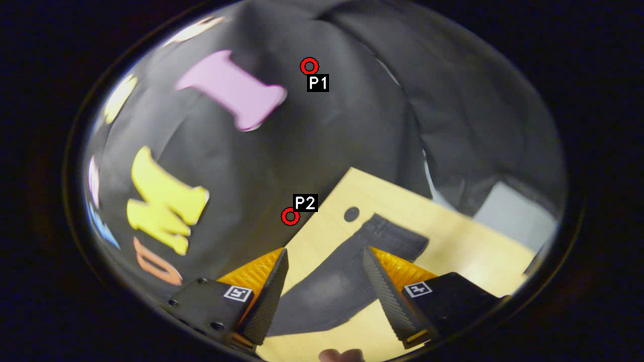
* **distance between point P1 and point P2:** 0.600 meters
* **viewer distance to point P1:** 0.389 meters
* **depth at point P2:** 0.560 meters
